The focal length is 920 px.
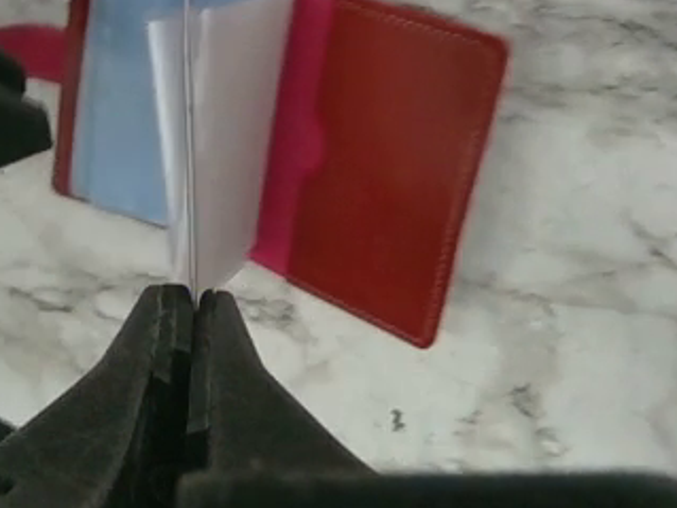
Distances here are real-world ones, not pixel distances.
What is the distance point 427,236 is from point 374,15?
6.9 centimetres

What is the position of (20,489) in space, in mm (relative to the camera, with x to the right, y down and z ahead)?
(-25, 18, 70)

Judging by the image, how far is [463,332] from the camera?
0.327m

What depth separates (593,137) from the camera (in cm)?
29.0

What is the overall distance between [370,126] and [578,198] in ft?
0.229

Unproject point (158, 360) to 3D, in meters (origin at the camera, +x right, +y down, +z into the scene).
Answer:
(-0.021, 0.012, 0.107)

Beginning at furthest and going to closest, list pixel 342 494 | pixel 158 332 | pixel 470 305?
pixel 470 305 > pixel 158 332 > pixel 342 494

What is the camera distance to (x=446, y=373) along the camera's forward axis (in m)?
0.334

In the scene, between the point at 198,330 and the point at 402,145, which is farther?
the point at 402,145

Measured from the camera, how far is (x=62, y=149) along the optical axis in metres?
0.335

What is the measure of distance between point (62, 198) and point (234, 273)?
2.98 inches

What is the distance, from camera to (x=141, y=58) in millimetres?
309

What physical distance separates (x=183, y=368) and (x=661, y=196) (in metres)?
0.221

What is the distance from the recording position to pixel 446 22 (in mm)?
265

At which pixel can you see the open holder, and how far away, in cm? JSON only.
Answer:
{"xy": [397, 154], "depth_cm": 28.3}

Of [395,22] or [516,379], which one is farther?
[516,379]

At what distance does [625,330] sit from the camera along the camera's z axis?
31.0 cm

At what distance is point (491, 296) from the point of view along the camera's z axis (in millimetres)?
319
